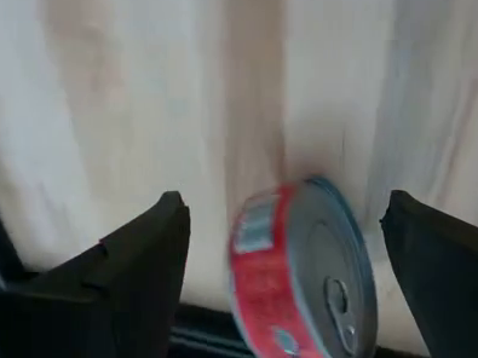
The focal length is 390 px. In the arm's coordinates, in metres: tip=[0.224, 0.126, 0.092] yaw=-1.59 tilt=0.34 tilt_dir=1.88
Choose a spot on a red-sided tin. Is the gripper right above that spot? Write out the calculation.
Red-sided tin: pixel (320, 278)
Spot straight below the gripper: (332, 106)
Gap right in the image ≈ 0.008 m, ignoring height (the point only appears left of the landing spot because of the viewpoint)
Gap up in the image ≈ -0.049 m
Image right, in the arm's axes = (cos(yaw), sin(yaw)) = (cos(-1.59), sin(-1.59)) = (-0.019, -1.000)
Image up, in the arm's axes = (-sin(yaw), cos(yaw)) = (1.000, -0.019)
Move = gap right × image right + gap up × image up = 0.008 × (-0.019, -1.000) + (-0.049) × (1.000, -0.019) = (-0.049, -0.007) m
Goal = tip + move = (0.224, 0.126) + (-0.049, -0.007) = (0.175, 0.119) m
Length of the move = √((-0.049)² + (-0.007)²) = 0.049 m
Lined up (within 0.02 m)? 0.049 ≥ 0.02, so no
